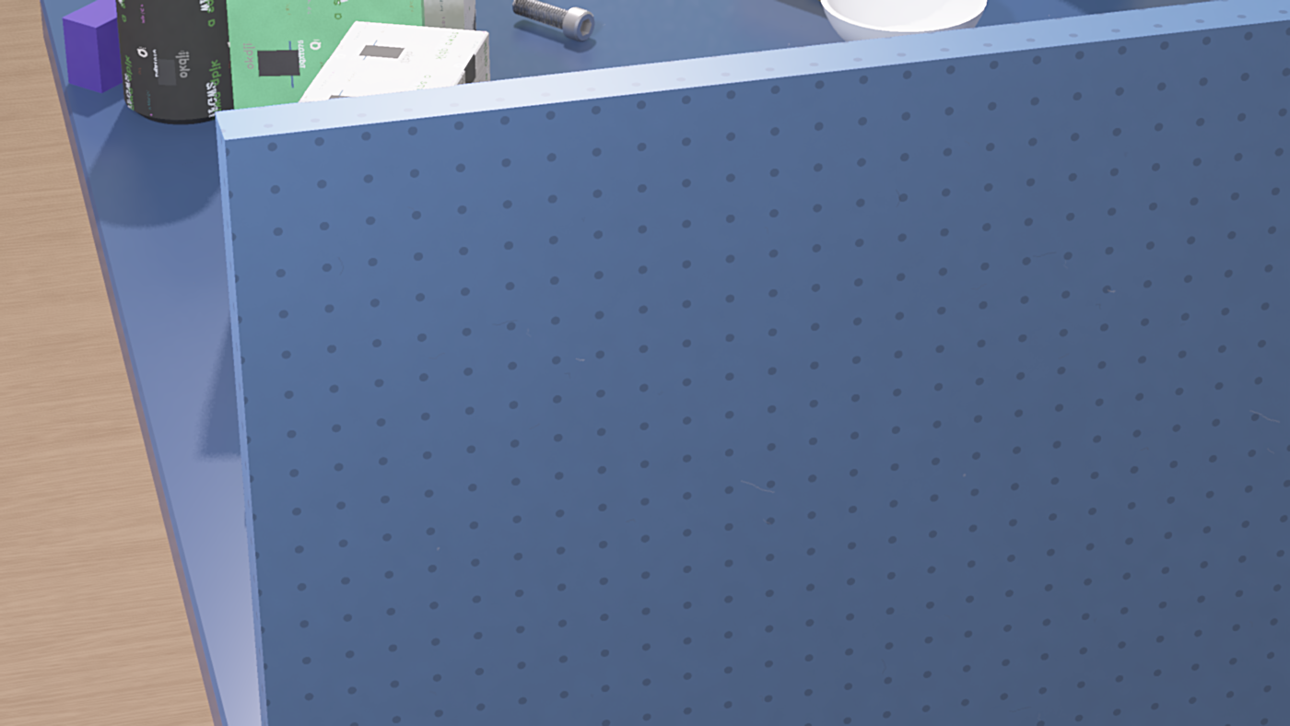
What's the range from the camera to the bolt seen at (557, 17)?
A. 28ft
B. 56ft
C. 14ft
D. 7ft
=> D
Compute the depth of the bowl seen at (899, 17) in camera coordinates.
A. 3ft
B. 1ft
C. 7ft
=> C
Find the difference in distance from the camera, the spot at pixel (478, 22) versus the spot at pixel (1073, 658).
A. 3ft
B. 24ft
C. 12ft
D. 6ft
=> A
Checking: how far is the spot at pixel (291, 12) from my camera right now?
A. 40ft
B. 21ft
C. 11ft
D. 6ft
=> D
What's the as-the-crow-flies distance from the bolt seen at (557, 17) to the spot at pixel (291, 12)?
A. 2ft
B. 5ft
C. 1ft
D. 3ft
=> C
